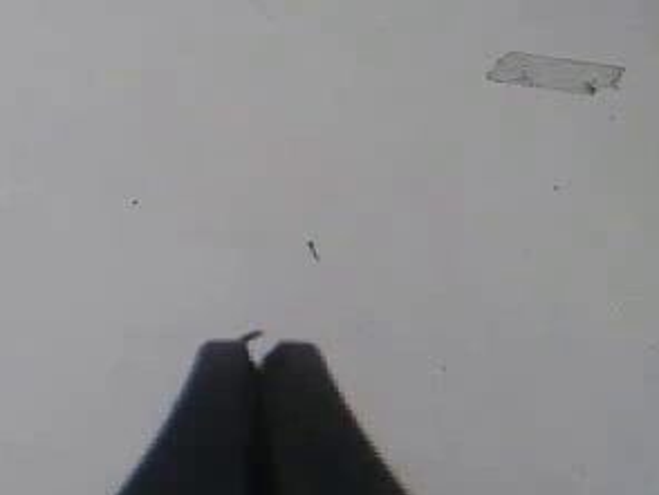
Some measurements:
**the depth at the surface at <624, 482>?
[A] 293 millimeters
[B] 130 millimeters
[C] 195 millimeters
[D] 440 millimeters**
A

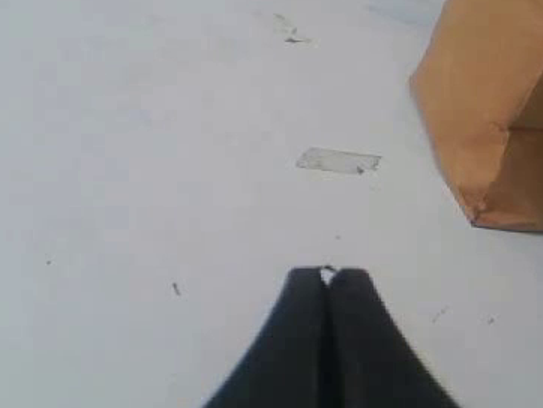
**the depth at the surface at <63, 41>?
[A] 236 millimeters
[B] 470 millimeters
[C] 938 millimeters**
B

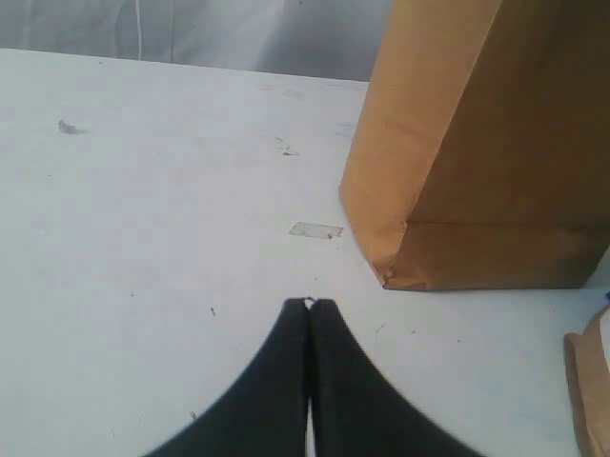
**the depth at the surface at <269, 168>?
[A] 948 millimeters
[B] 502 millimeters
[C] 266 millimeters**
B

